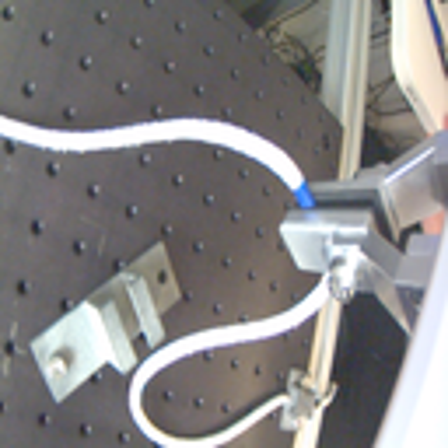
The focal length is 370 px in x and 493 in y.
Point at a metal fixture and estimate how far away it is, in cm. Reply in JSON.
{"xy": [103, 330], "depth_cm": 17.7}
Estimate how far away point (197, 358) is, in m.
0.240
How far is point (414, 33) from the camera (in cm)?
44.9
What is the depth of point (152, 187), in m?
0.222
